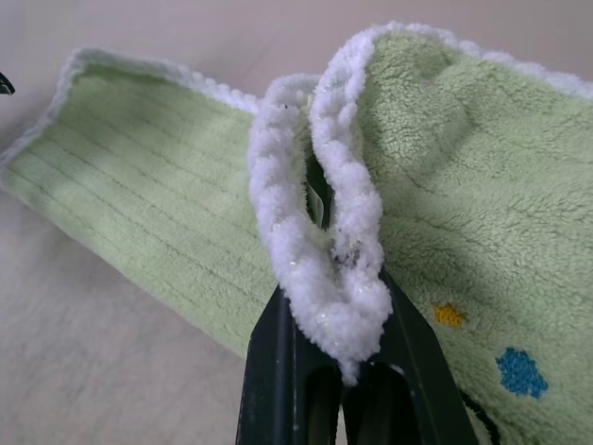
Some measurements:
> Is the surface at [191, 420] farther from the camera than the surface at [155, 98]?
no
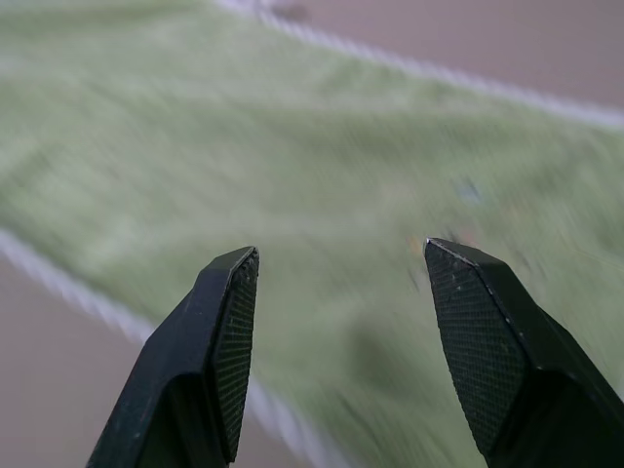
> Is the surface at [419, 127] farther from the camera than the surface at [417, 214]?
yes
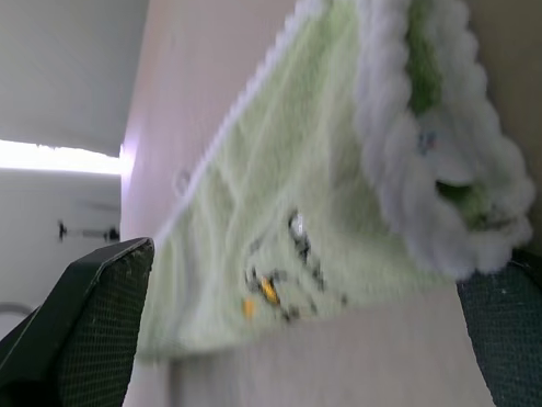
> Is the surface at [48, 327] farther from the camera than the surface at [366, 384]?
no
